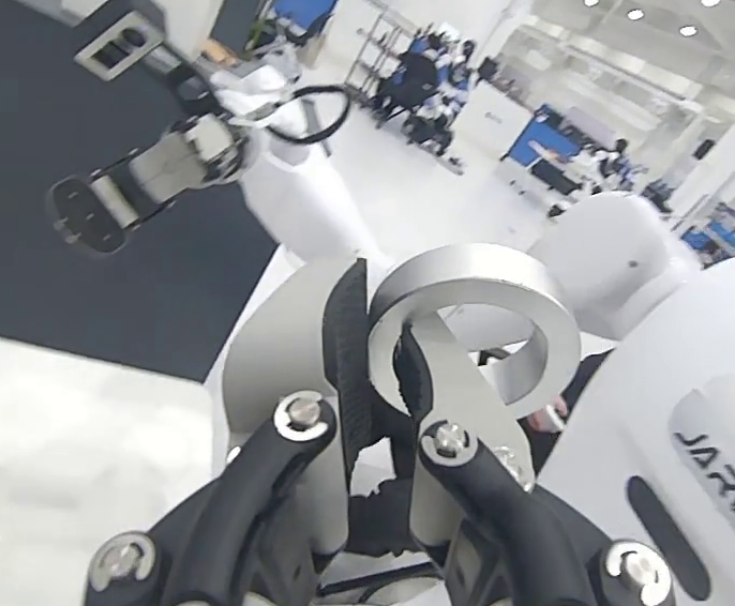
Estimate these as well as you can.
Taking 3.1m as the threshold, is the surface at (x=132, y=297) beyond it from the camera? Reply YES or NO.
NO
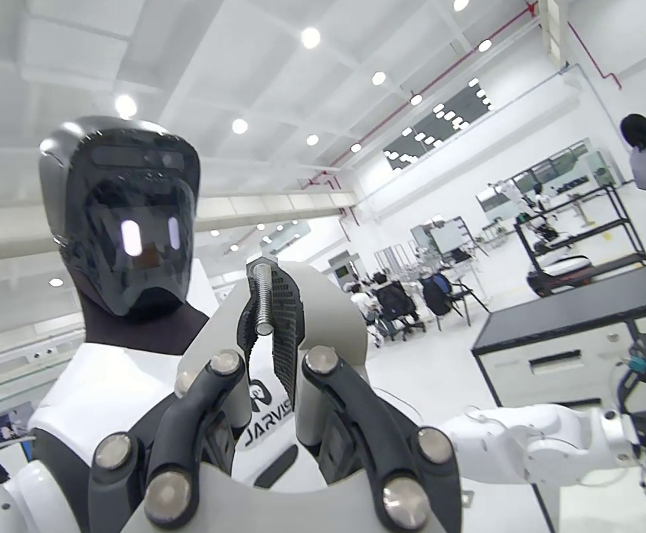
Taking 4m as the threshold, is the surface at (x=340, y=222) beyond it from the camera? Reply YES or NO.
YES
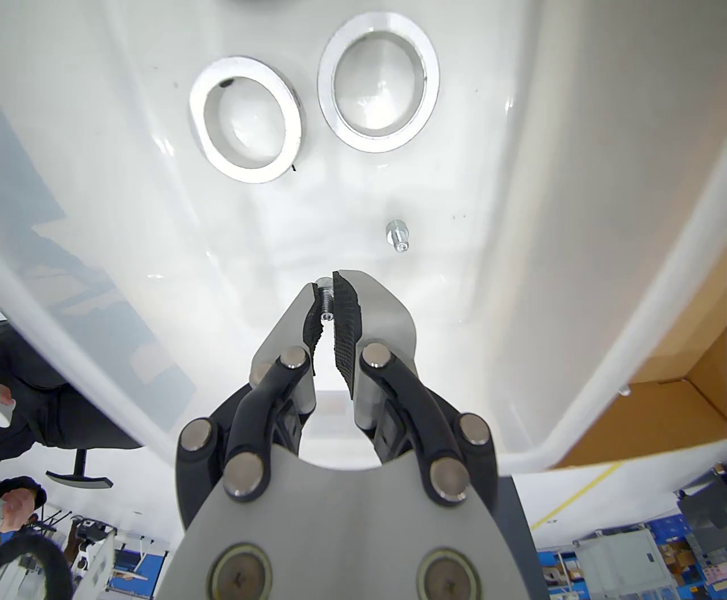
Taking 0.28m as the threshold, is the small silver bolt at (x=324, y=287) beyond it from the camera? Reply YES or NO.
NO
